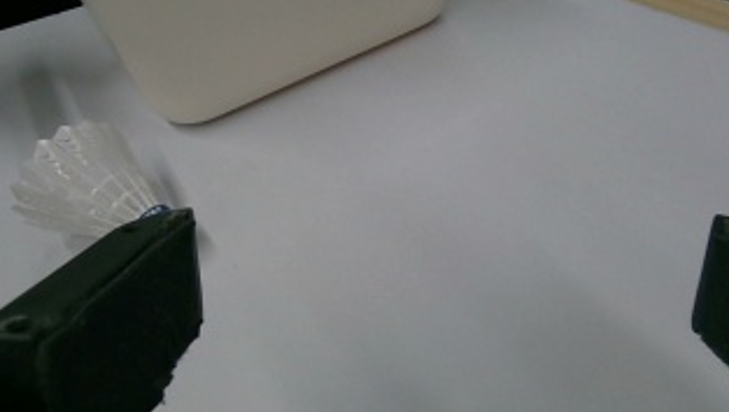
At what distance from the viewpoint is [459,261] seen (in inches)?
9.40

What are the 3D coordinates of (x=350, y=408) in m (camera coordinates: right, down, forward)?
(-0.005, 0.078, 0.199)

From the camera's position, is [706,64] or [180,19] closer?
[180,19]

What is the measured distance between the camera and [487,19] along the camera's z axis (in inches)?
15.65

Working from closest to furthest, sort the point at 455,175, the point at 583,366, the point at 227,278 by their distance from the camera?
1. the point at 583,366
2. the point at 227,278
3. the point at 455,175

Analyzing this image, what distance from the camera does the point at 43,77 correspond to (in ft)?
1.386

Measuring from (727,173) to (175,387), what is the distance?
0.285 m

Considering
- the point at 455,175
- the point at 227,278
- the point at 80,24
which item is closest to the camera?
the point at 227,278

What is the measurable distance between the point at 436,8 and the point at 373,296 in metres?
0.260

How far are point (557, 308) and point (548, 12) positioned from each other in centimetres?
27.5

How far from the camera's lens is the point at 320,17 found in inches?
13.23

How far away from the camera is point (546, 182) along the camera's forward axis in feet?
0.874

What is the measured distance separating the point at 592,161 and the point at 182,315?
0.250m

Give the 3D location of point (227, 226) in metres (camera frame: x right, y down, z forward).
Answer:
(-0.074, 0.011, 0.279)

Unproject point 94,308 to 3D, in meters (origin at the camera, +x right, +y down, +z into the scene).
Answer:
(-0.030, 0.011, 0.058)

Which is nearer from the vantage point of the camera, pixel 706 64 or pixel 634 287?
pixel 634 287

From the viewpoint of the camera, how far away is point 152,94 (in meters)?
0.318

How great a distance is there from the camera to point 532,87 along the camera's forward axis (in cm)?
32.8

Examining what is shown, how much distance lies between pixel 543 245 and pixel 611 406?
0.255 feet

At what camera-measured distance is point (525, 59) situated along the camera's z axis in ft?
1.149

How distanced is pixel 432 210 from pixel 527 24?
0.684ft

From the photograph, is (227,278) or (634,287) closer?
(634,287)

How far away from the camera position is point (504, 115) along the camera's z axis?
311 mm
